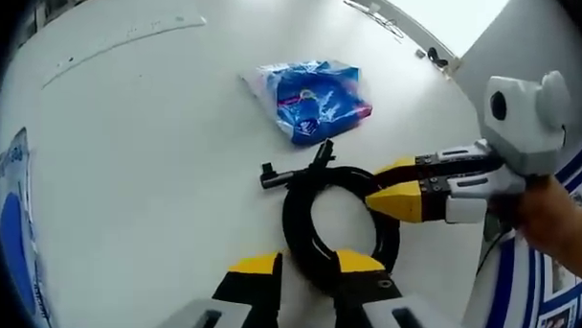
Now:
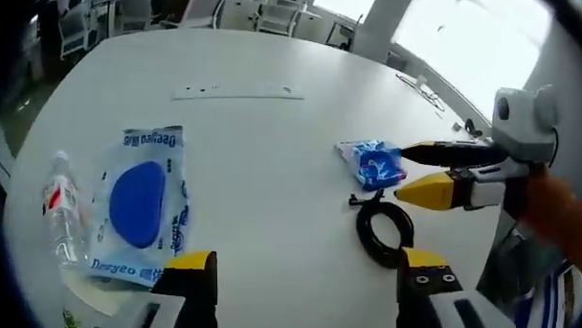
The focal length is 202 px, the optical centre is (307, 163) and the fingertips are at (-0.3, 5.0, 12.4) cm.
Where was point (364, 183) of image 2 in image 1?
[292, 134]
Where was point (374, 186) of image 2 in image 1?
[313, 137]
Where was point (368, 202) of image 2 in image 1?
[300, 175]
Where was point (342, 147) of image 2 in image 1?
[250, 75]
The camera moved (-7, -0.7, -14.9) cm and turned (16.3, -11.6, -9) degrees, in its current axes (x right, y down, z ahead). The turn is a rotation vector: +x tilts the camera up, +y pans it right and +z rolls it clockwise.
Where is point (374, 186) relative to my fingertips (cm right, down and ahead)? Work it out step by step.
In image 1: (313, 137)
Lens distortion: too large to triangulate
Estimated depth: about 32.2 cm
Right of the camera: about 11.3 cm
Down from the camera: about 3.8 cm
Offset = (right, down, depth) - fingertips = (11.3, 3.8, 32.2) - (-0.3, 5.0, 12.4) = (11.6, -1.2, 19.8) cm
Would the fingertips close on that exact spot? no
